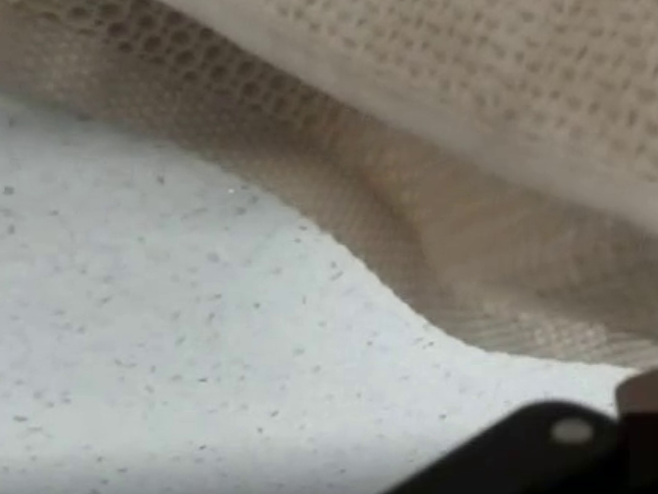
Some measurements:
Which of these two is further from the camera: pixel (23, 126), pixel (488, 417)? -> pixel (488, 417)
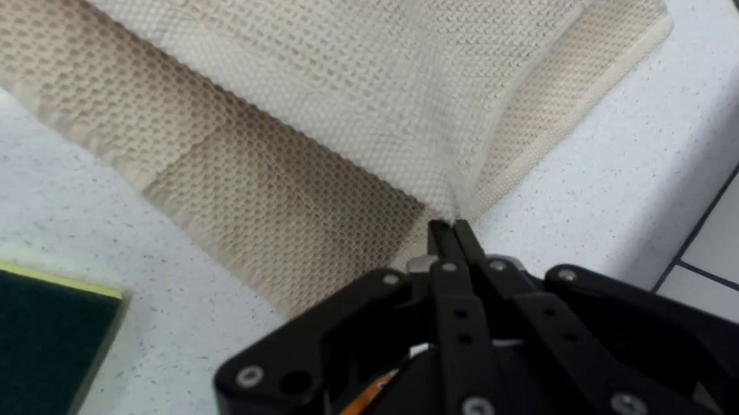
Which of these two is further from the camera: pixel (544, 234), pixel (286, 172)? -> pixel (544, 234)
